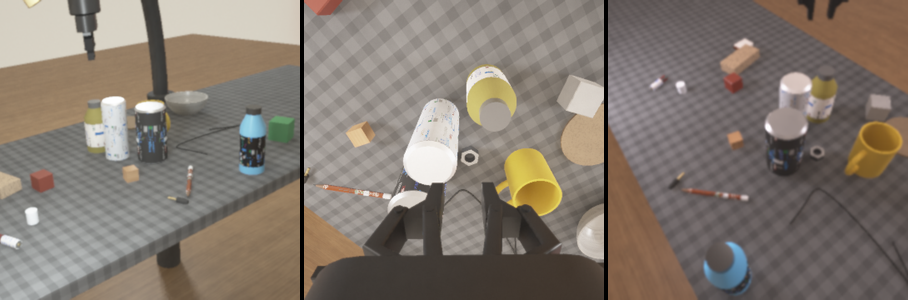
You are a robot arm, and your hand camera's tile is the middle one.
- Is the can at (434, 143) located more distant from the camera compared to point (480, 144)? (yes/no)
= no
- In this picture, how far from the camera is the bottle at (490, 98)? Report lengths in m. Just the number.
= 0.238
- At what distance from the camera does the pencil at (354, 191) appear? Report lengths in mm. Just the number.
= 426
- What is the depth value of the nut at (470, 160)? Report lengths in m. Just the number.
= 0.386
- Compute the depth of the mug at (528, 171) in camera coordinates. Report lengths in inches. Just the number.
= 12.9
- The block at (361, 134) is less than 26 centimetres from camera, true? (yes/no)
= no
